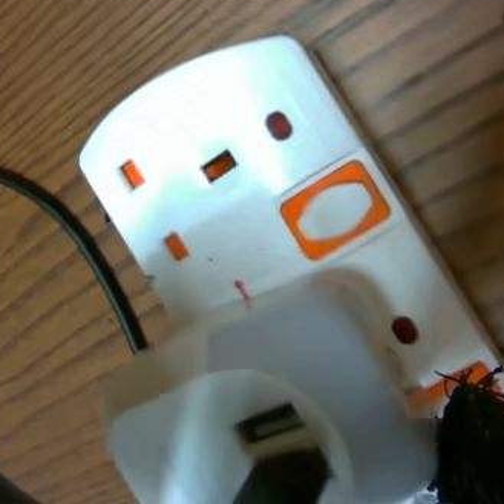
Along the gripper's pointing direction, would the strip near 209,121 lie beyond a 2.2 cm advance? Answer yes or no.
yes

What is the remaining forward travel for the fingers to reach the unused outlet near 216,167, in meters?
Approx. 0.044 m.

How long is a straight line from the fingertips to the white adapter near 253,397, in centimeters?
Estimated at 1.1 cm.

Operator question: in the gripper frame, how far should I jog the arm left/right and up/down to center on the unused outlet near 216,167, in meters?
Move the gripper 0.003 m right and 0.034 m up.

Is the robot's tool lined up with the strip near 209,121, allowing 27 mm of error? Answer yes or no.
no

